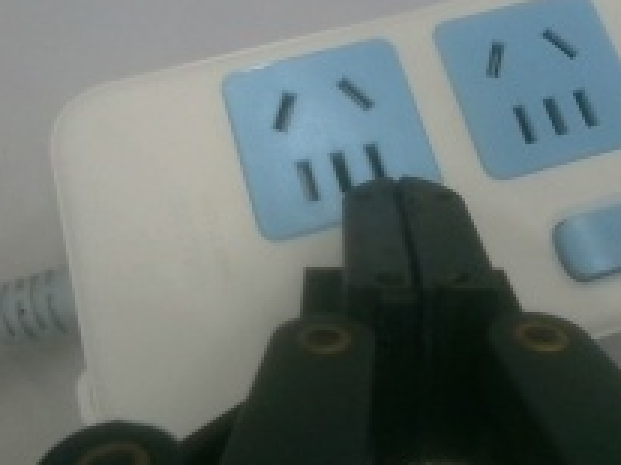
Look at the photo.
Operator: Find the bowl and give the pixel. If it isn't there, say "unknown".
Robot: unknown
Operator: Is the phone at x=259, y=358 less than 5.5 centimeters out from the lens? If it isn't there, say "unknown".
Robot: unknown
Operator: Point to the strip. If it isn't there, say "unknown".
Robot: x=541, y=112
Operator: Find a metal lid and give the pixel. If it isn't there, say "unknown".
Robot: unknown
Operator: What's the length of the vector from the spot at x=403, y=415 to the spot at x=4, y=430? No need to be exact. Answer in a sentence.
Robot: The Euclidean distance from the spot at x=403, y=415 to the spot at x=4, y=430 measures 9 centimeters.
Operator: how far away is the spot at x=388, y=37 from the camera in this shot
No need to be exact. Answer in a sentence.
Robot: The depth at the spot at x=388, y=37 is 13 centimeters.
